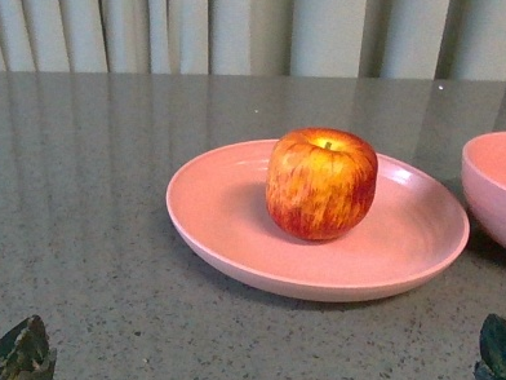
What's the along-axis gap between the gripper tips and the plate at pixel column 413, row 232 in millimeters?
214 mm
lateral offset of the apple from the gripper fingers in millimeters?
Right 57 mm
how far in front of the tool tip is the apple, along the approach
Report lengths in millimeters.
192 mm
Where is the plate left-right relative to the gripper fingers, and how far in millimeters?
Right 128 mm
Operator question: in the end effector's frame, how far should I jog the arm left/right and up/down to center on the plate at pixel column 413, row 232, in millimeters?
Right 128 mm / down 112 mm
